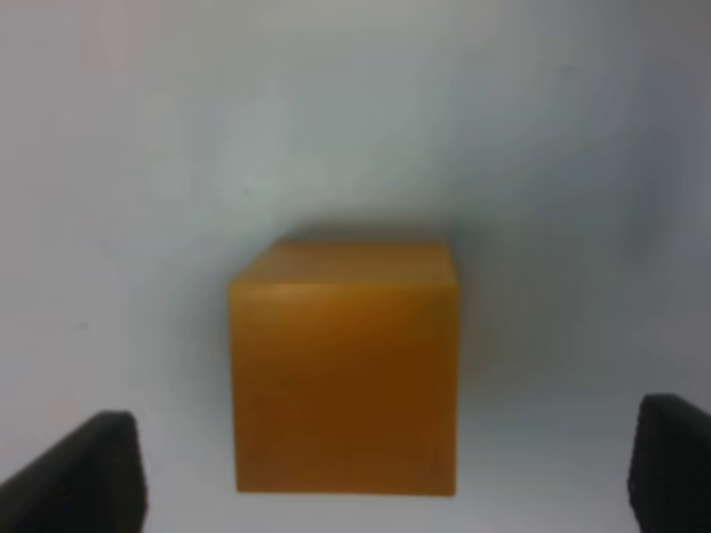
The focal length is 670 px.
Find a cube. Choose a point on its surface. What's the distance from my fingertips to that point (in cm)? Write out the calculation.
Where the fingertips would meet: pixel (371, 435), depth ~ 12.0 cm
Cube: pixel (346, 368), depth ~ 11.8 cm
Forward = object depth - fingertip depth = 11.8 - 12.0 = -0.2 cm
Right of the fingertips ~ -0.5 cm
Down from the fingertips ~ -1.2 cm
Distance = sqrt(forward**2 + right**2 + down**2) = sqrt((-0.2)**2 + (-0.5)**2 + (-1.2)**2) = 1.3 cm
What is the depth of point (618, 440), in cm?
14.9
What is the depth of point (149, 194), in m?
0.149
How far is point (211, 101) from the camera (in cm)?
14.5
